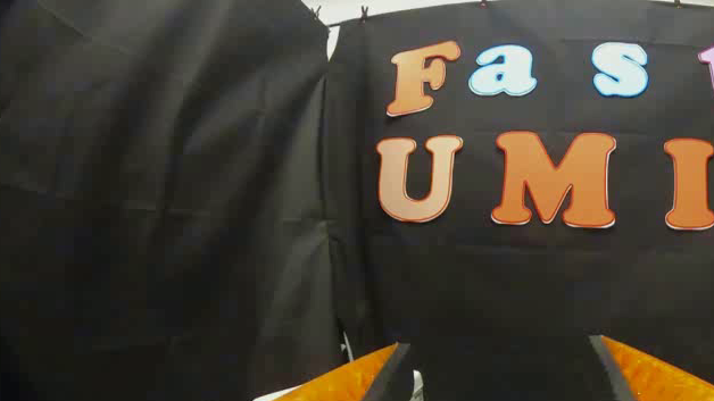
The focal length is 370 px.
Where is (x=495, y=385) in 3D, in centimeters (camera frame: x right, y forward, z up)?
(38.1, 99.5, -68.6)

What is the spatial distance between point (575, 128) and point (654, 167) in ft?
0.921

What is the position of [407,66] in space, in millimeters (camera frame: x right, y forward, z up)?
(163, 1355, 591)

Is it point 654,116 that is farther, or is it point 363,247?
point 363,247

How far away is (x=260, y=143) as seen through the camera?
123.4 cm

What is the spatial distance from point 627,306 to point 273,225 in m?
1.151

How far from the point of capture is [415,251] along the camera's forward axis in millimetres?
1209

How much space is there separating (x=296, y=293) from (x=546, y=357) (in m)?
0.850

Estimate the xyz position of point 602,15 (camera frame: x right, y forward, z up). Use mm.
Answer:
(795, 960, 788)

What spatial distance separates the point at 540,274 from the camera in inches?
37.89

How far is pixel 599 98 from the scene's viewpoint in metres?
0.930

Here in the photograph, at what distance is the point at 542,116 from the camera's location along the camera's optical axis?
1027mm

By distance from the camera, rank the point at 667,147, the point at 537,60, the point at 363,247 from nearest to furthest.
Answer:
the point at 667,147 → the point at 537,60 → the point at 363,247

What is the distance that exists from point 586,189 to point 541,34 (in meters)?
0.671

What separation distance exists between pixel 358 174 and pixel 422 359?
78.2 cm

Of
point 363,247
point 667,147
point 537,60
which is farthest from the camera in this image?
point 363,247

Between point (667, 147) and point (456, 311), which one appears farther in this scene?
point (456, 311)

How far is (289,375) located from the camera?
1.176 meters

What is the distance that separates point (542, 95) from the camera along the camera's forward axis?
3.404 ft

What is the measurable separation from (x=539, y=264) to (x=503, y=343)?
0.313 meters

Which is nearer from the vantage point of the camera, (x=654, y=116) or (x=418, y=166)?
(x=654, y=116)

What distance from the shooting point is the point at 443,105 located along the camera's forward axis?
123.5 cm

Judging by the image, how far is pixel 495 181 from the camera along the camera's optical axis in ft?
3.555
